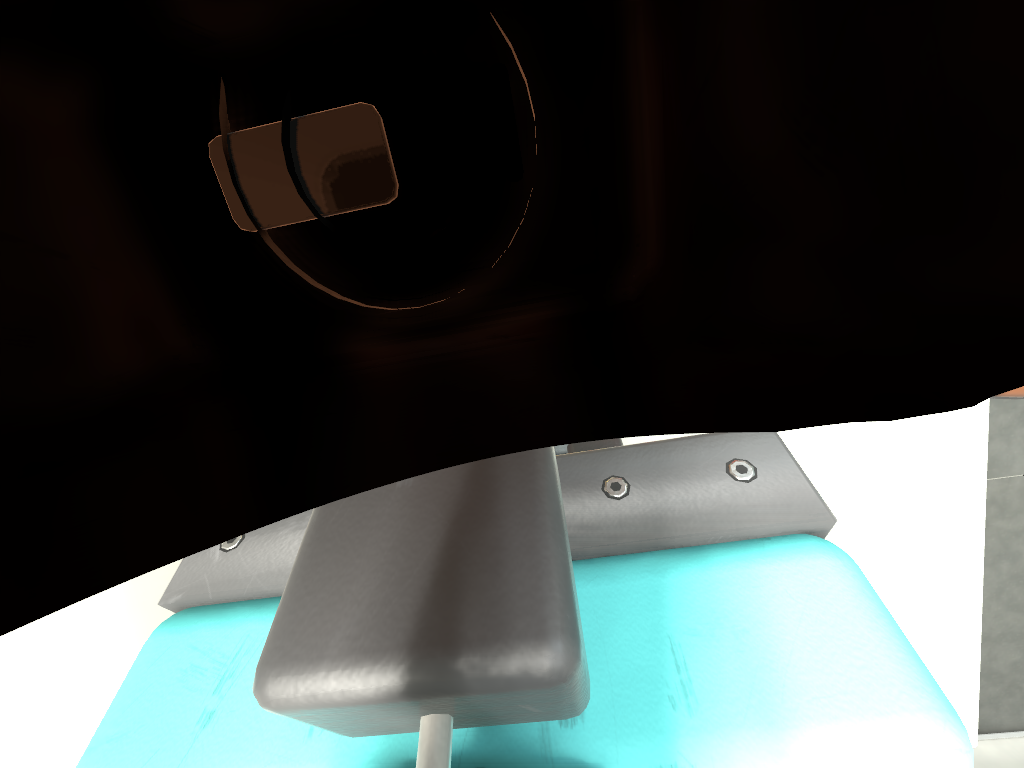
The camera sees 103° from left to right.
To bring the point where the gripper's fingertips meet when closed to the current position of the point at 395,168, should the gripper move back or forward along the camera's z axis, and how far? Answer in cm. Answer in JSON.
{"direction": "back", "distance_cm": 10.3}

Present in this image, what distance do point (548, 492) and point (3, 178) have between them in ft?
0.213

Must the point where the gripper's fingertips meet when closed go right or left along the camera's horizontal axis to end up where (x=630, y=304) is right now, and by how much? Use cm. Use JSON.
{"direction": "right", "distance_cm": 2.2}

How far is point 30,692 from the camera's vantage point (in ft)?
0.567

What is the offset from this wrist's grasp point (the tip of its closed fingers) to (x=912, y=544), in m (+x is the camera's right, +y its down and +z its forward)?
(0.268, 0.129, 0.107)

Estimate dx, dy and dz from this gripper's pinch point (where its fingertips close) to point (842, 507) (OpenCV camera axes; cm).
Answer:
(22.0, 10.5, 10.5)

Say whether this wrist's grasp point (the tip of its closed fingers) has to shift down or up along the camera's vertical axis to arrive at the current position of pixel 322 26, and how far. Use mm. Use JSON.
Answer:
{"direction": "up", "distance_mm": 17}

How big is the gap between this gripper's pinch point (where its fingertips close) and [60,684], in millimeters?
255

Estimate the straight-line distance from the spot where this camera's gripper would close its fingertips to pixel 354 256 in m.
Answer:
0.100

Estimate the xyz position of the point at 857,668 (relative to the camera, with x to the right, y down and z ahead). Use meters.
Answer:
(0.039, 0.032, 0.046)

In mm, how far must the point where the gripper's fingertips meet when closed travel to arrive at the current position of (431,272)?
99

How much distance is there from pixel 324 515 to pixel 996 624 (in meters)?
1.818

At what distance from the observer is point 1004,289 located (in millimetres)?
14

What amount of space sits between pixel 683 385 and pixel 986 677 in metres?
1.905

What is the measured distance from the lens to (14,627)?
0.039 feet

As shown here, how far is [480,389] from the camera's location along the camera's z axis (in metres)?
0.033

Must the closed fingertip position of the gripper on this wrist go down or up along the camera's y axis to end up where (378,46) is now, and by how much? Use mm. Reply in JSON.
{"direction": "up", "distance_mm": 16}

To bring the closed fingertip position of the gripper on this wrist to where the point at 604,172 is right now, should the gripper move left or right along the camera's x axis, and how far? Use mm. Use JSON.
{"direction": "right", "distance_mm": 19}

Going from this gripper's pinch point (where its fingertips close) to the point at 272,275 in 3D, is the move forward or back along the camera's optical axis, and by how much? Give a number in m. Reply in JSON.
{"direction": "back", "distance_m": 0.097}

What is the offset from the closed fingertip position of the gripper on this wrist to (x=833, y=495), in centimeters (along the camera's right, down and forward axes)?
(21.4, 9.6, 10.4)
